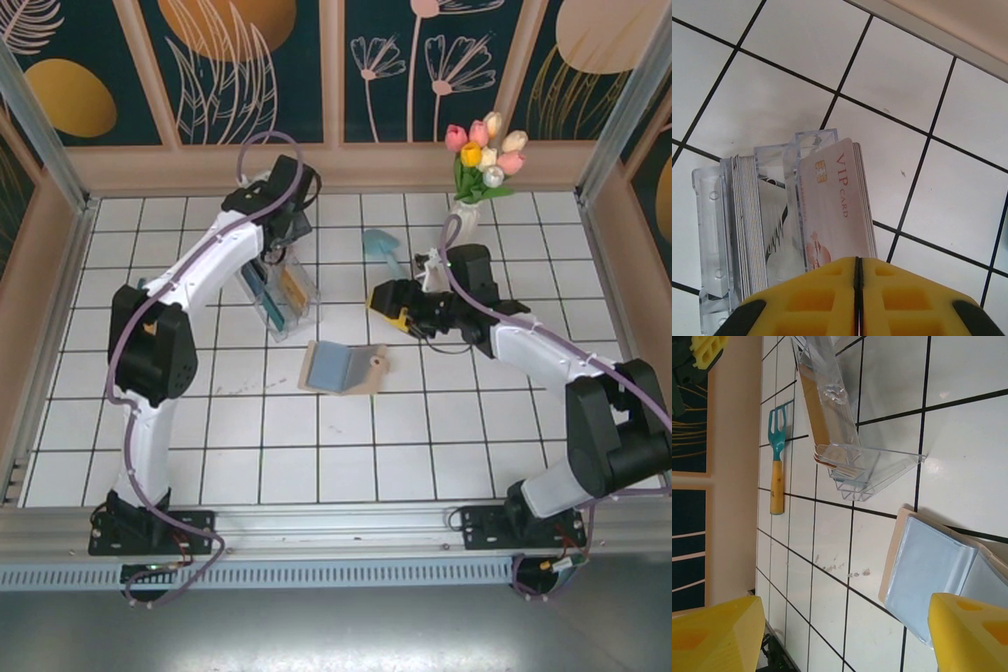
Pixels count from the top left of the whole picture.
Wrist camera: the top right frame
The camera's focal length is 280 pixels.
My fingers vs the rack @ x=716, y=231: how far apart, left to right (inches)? Left: 4.4 in
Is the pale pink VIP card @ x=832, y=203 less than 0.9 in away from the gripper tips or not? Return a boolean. False
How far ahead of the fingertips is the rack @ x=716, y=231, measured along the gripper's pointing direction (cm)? 10.4 cm
